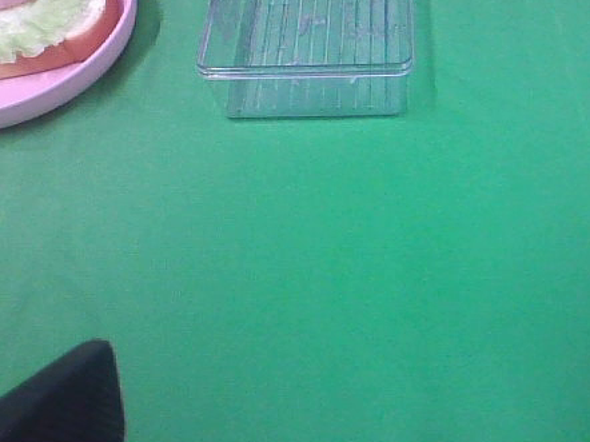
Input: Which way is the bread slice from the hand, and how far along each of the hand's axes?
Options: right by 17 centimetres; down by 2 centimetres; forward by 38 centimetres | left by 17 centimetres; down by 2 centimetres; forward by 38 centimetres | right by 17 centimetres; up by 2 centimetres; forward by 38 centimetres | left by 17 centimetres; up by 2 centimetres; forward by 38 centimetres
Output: left by 17 centimetres; up by 2 centimetres; forward by 38 centimetres
